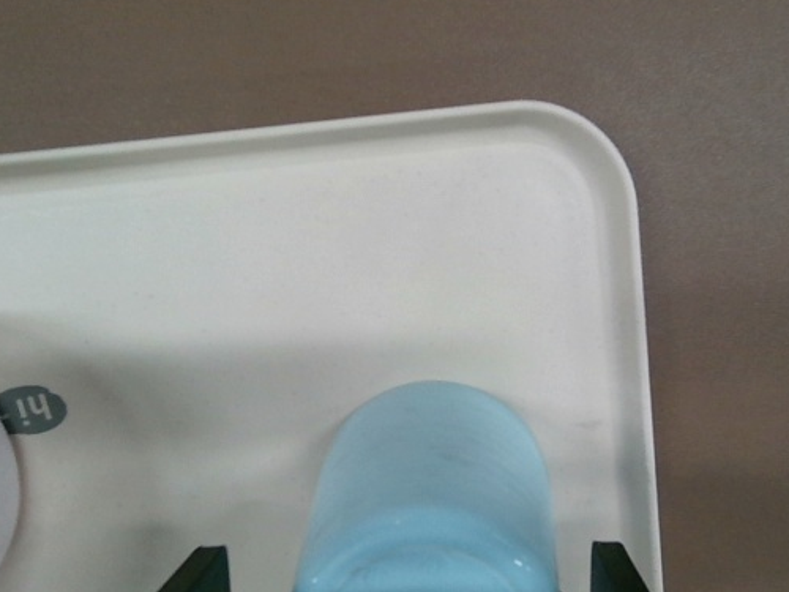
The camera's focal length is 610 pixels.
**Question:** Moving sideways, through which edge could the tray at <213, 292> leave the frame after the shorter trip: right or left?
[1] left [2] right
**Answer:** 1

**Question:** Would the tray at <213, 292> have to move leftward in the picture to reach its centre?
[1] yes [2] no
**Answer:** 2

